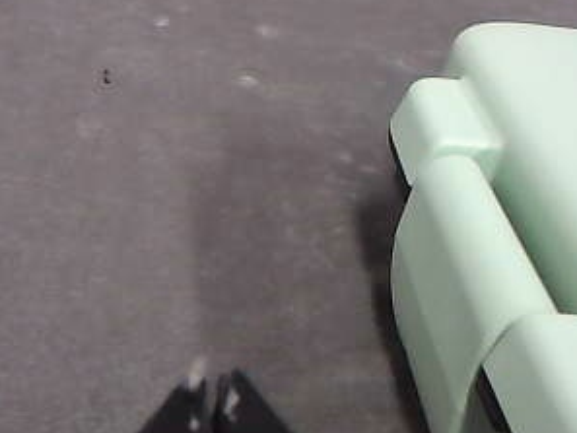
the depth at the surface at column 20, row 90, in centimeters? Leave out the unit.
=> 42.0
the depth at the surface at column 111, row 4, in centimeters? Leave out the unit.
=> 52.5
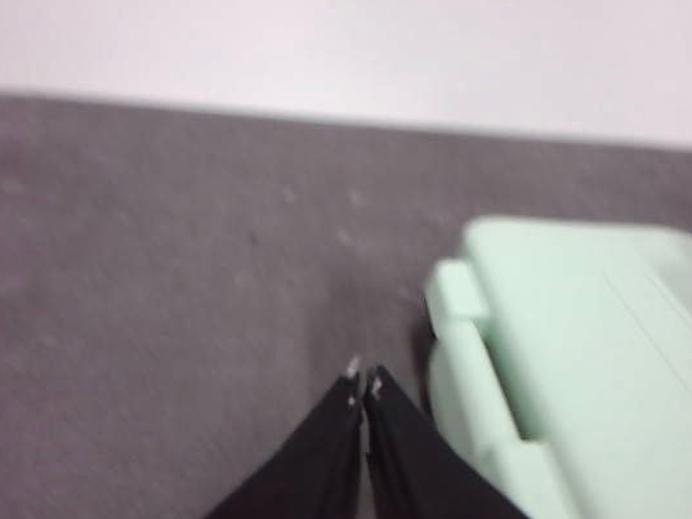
the depth at the flat rectangular cover at column 615, row 363, in centimeters? Leave out the unit.
=> 26.3
the depth at the surface at column 290, row 160, in centimeters? Leave out the unit.
=> 60.8
